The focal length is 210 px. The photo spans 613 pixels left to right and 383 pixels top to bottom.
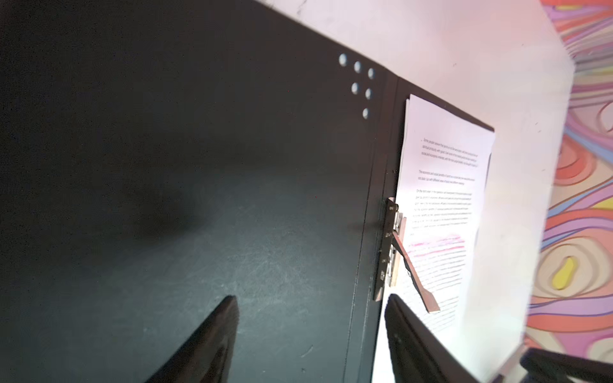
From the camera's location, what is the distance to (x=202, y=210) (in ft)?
0.405

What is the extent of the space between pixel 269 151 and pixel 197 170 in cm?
4.4

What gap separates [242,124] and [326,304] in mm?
151

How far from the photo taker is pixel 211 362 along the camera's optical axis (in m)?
0.072

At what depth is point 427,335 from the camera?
0.230 feet

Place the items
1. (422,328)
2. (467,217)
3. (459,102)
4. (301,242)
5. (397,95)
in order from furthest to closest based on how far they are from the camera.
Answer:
(467,217), (459,102), (397,95), (301,242), (422,328)

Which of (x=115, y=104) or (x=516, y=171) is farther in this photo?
(x=516, y=171)

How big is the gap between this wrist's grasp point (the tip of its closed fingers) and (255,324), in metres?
0.077

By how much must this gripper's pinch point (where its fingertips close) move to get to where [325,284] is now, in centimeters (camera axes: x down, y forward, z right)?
(2.5, 8.7, 1.6)

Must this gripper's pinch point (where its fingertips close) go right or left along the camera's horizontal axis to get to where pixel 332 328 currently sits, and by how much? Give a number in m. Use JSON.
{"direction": "right", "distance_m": 0.023}

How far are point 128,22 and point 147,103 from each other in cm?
3.2

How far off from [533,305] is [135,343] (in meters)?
0.943

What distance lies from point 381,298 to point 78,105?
0.855ft

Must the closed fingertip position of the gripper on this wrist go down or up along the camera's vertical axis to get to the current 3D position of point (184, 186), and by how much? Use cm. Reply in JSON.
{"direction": "up", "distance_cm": 5.2}

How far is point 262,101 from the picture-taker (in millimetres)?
134

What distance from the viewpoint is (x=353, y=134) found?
0.177 m

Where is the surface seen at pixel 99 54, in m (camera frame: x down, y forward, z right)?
(-0.055, 0.094, -0.091)

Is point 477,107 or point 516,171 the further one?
point 516,171

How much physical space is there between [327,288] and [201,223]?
0.379ft

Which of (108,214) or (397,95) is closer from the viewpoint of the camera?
(108,214)

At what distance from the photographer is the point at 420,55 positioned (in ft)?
0.693

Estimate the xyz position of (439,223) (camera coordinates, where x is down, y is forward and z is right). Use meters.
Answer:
(0.041, 0.272, 0.168)

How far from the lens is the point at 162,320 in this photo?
0.120m

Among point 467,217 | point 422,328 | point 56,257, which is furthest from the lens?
point 467,217

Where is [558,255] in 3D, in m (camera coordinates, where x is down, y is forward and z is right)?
(0.173, 0.591, 0.694)

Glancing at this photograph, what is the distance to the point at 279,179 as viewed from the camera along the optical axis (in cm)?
14.7

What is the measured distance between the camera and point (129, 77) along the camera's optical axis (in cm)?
10.0
